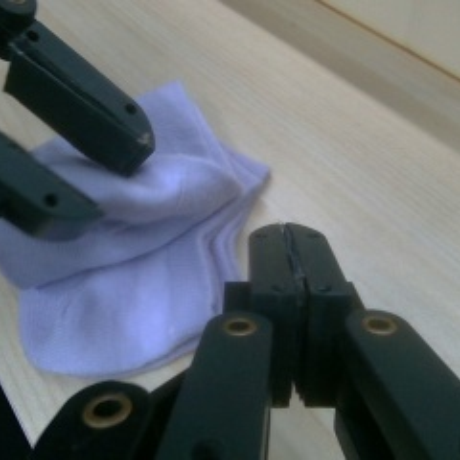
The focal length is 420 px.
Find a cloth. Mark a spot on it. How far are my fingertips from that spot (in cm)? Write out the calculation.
Where the fingertips would meet: pixel (277, 262), depth ≈ 11.2 cm
Cloth: pixel (119, 286), depth ≈ 15.0 cm
Ahead = object depth − fingertip depth = 15.0 − 11.2 = 3.8 cm
Right of the fingertips ≈ -5.4 cm
Down from the fingertips ≈ 1.2 cm
Total distance = √(ahead² + right² + down²) = √(3.8² + (-5.4)² + 1.2²) = 6.7 cm
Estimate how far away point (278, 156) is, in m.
0.167
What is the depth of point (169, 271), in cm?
14.9
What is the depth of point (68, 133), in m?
0.112
